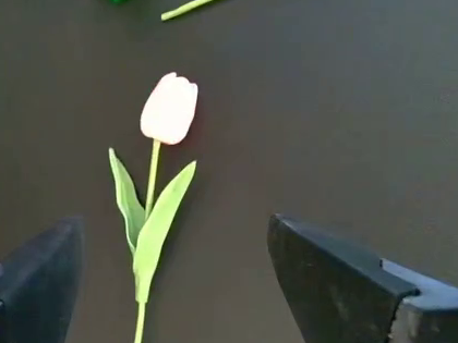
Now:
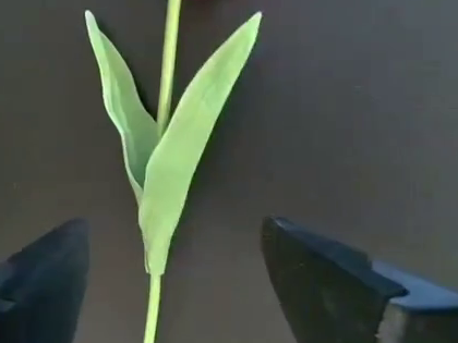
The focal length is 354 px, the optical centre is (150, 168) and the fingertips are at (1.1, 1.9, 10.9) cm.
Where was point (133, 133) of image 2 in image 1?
[131, 215]
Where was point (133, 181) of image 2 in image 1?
[130, 243]
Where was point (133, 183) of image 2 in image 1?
[130, 244]
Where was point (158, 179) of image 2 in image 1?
[144, 242]
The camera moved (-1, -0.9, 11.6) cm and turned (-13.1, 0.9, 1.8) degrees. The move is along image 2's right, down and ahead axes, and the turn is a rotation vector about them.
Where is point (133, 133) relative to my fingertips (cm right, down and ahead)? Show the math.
Same point in image 1: (131, 215)
Lens distortion: small
Corrected for the turn = (131, 215) rotated by (13.1, -0.9, -1.8) degrees = (126, 134)
Disparity in x = 126 - 133 = -7 px, too small to triangulate
Estimated depth: about 14.1 cm
Right of the camera = (x - centre x) * depth / focal length = (133 - 150) * 14.1 / 354 = -0.7 cm
Down from the camera = (y - centre y) * depth / focal length = (133 - 168) * 14.1 / 354 = -1.4 cm
From the fingertips = (right, down, depth) - fingertips = (-0.7, -1.4, 14.1) - (1.1, 1.9, 10.9) = (-1.8, -3.3, 3.2) cm
Between the fingers? no
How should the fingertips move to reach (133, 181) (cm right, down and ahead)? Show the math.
Same point in image 1: (130, 243)
Lens distortion: small, but the point shifts too little to triangulate reliably
Estimated depth: about 14.3 cm
Right of the camera = (x - centre x) * depth / focal length = (133 - 150) * 14.3 / 354 = -0.7 cm
Down from the camera = (y - centre y) * depth / focal length = (181 - 168) * 14.3 / 354 = 0.5 cm
From the fingertips = (right, down, depth) - fingertips = (-0.7, 0.5, 14.3) - (1.1, 1.9, 10.9) = (-1.8, -1.4, 3.4) cm
Between the fingers? no
